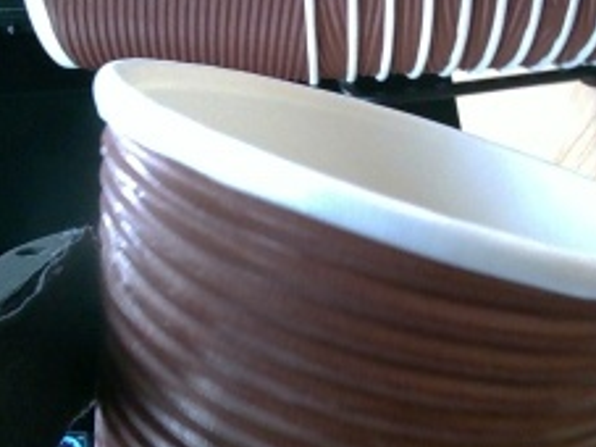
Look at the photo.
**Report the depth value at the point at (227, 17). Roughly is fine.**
0.22 m

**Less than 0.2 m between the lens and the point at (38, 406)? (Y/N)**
Y

